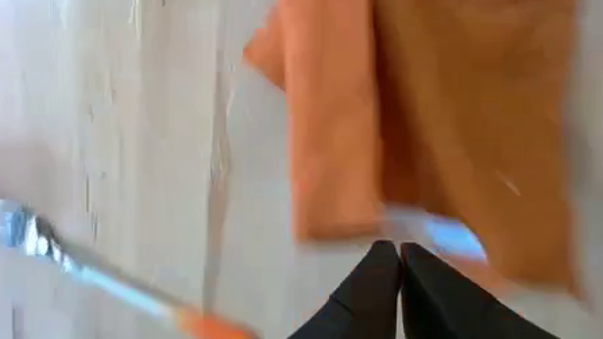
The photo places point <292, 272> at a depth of 22.8 cm.
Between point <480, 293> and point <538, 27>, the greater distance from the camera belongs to point <538, 27>.
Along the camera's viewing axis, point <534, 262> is 16.9 cm out.
